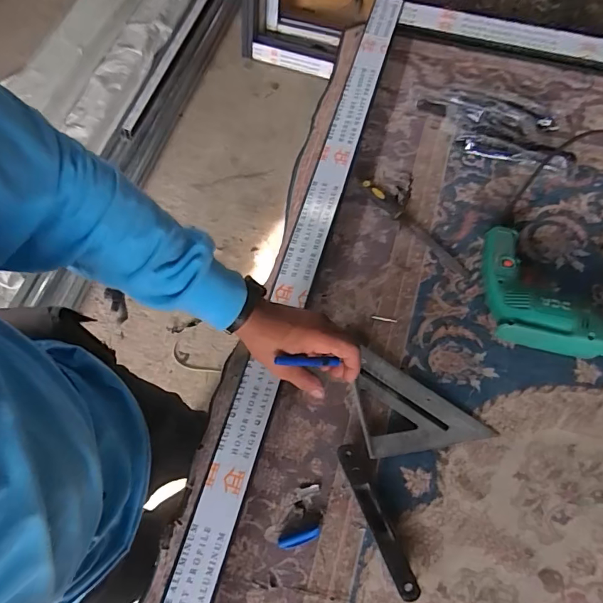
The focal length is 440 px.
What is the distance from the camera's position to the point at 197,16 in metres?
2.098

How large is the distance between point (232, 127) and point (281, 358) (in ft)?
5.274

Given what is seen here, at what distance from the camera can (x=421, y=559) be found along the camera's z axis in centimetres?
52.3

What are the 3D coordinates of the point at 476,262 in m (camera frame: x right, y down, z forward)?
(0.276, -0.058, 0.720)

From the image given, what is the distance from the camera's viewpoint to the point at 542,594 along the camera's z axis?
0.516m

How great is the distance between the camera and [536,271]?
0.717 m

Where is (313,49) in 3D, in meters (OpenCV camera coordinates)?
(0.046, -1.042, 1.975)

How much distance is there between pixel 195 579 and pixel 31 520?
0.274 meters

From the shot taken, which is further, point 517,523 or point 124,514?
point 517,523

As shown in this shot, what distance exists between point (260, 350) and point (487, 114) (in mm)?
618

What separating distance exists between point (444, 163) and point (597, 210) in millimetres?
262

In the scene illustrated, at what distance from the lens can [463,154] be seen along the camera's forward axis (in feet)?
2.641

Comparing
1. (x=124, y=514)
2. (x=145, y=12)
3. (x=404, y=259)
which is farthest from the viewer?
(x=145, y=12)

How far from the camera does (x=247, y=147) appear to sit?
71.44 inches

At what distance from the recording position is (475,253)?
0.724 metres

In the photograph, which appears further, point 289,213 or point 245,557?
point 289,213

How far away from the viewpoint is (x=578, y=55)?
2.956ft

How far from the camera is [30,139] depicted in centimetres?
32.6

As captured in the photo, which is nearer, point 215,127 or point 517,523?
point 517,523

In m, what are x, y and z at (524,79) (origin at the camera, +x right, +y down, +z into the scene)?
(0.416, -0.409, 0.896)

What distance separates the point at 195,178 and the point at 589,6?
1.269 meters

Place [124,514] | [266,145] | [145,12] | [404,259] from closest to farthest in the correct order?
[124,514] < [404,259] < [266,145] < [145,12]

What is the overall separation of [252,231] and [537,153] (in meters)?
1.024
